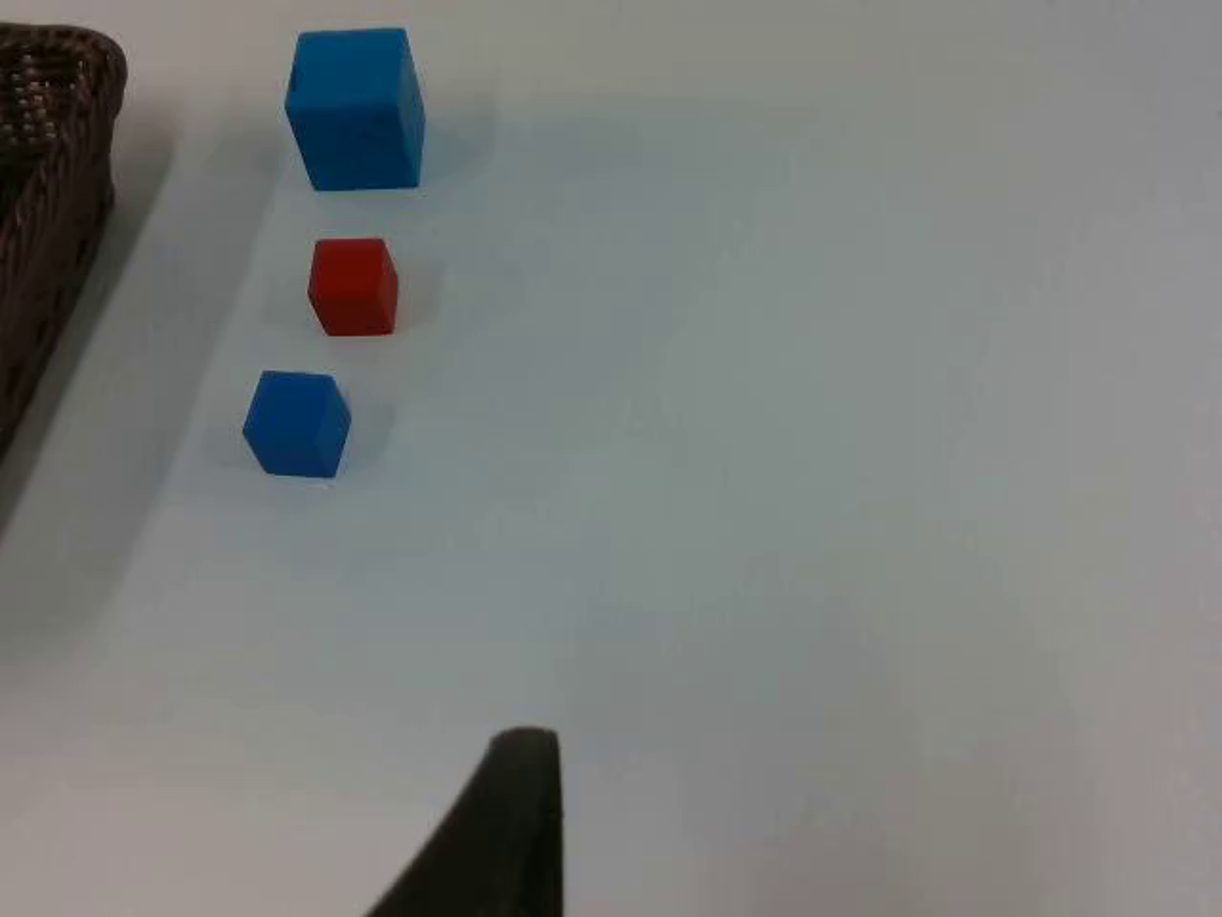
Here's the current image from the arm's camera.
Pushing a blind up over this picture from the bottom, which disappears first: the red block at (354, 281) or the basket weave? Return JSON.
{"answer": "the red block"}
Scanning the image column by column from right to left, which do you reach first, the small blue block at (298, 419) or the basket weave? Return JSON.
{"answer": "the small blue block"}
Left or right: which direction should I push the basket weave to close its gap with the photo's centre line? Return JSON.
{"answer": "right"}
